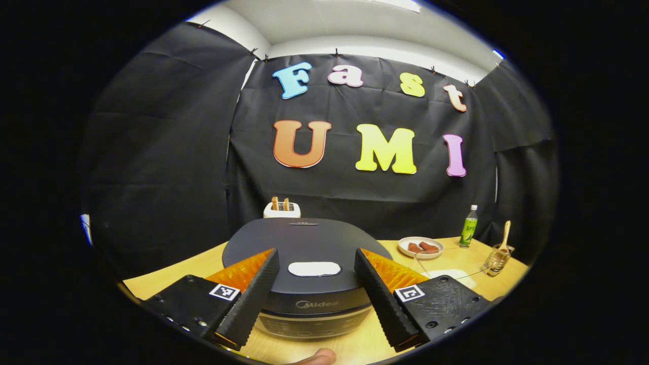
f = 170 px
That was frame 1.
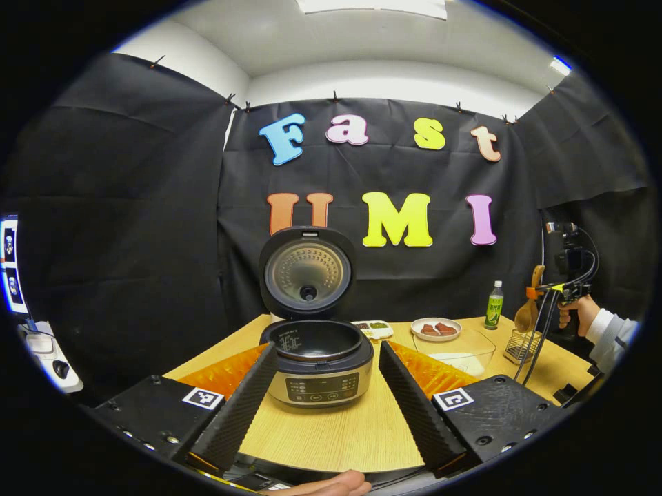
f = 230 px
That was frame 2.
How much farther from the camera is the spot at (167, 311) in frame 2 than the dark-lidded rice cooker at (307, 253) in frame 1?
20.8 inches
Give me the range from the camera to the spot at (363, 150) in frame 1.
30.2 inches
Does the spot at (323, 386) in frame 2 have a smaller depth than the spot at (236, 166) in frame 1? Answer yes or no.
yes
